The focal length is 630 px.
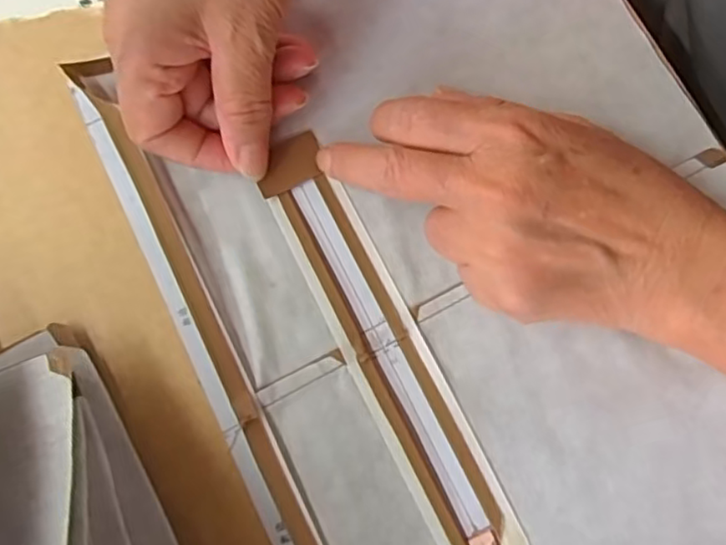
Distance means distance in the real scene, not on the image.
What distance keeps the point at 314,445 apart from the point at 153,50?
0.17 meters

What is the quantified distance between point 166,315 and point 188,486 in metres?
0.07

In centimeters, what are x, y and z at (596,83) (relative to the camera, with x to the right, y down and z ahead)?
(10.6, -8.6, 27.1)

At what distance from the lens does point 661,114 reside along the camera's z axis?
26.5 cm

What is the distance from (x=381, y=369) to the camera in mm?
269

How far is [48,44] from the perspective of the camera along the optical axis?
0.31 metres

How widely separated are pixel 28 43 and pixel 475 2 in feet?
0.70

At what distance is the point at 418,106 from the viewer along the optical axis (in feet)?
0.77

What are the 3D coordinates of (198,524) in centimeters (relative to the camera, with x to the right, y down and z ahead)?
(-6.5, 10.2, 27.1)

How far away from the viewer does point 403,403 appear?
26.7cm

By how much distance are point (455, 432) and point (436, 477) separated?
0.064ft

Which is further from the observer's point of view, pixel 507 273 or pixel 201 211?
pixel 201 211

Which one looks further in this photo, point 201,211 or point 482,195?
point 201,211

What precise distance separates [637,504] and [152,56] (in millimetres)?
255

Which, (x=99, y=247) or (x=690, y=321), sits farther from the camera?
(x=99, y=247)

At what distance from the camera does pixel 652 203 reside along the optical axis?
0.22 m

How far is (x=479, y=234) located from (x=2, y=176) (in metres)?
0.22

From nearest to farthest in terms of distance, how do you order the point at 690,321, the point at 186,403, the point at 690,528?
the point at 690,321
the point at 690,528
the point at 186,403

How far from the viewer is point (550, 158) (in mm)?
218

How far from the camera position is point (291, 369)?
0.27 meters

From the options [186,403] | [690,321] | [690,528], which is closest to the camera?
[690,321]

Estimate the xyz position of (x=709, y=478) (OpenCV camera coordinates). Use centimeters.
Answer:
(13.9, 8.3, 24.2)

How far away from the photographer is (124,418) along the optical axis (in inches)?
11.06
